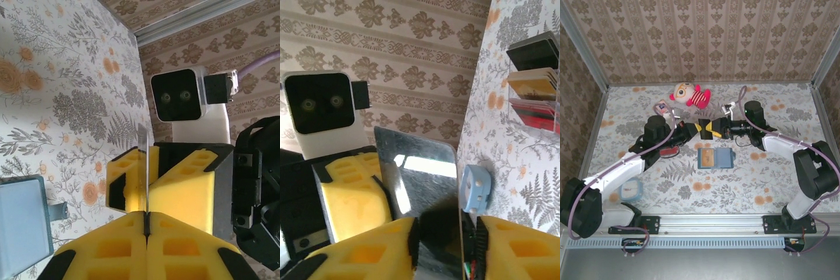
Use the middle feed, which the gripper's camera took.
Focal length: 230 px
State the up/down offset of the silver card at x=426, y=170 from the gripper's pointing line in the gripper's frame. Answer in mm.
29 millimeters up

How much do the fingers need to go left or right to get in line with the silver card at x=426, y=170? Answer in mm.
8 millimeters left

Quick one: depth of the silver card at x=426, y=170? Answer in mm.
79 millimeters

